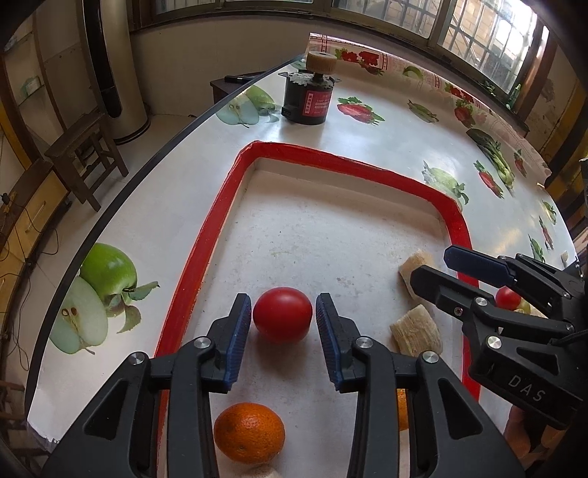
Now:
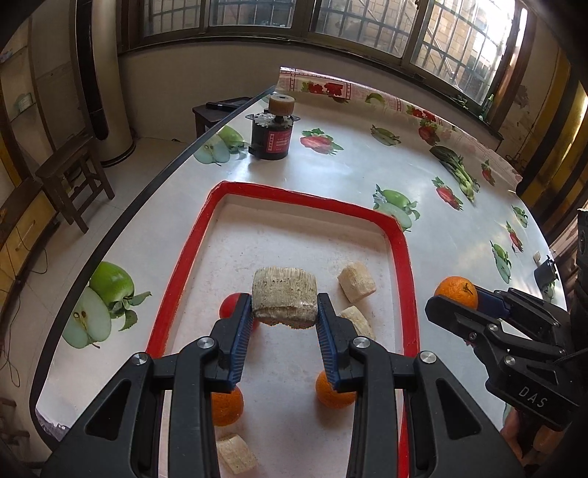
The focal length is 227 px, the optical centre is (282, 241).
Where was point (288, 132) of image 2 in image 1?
[328, 94]
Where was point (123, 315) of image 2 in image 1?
[123, 313]
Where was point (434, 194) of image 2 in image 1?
[478, 178]
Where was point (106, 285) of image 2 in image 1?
[100, 274]
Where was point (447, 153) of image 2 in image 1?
[484, 137]
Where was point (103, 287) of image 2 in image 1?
[97, 276]
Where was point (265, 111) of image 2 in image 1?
[301, 71]
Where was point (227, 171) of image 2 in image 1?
[256, 134]
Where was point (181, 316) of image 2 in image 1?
[199, 317]
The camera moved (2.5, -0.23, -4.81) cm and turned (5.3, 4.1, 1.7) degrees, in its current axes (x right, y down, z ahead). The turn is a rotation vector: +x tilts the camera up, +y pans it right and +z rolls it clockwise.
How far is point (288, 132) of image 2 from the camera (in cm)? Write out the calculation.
Match in image 1: (328, 94)
Lens distortion: too large to triangulate
Depth ≈ 29.0 cm
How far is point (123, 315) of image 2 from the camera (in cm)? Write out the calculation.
Match in image 1: (123, 313)
Lens distortion: too large to triangulate
Depth ≈ 15.6 cm
